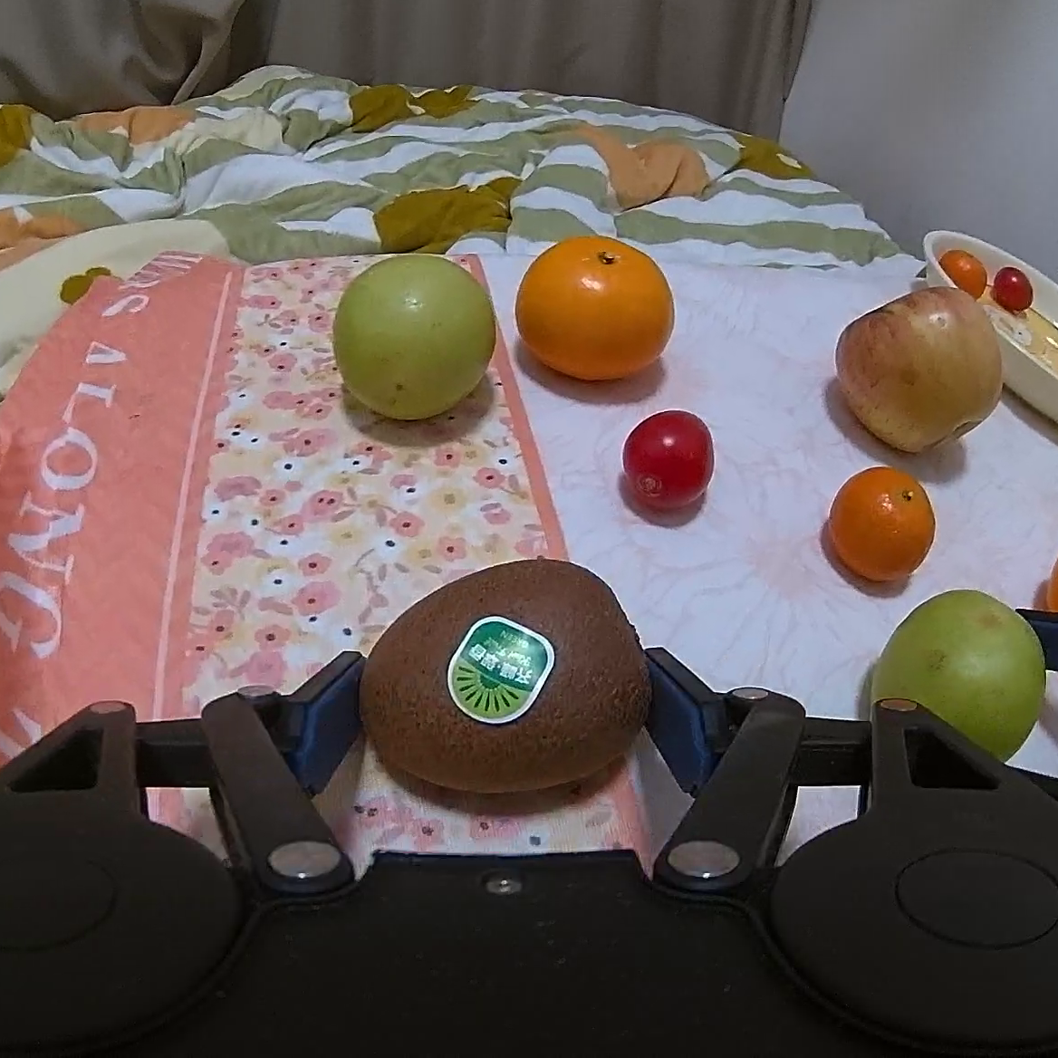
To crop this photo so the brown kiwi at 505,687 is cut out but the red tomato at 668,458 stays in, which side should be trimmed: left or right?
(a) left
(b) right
(a) left
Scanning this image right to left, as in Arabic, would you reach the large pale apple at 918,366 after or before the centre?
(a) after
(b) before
(b) before
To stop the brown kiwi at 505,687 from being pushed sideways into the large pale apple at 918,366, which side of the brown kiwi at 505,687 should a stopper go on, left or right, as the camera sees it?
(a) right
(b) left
(a) right
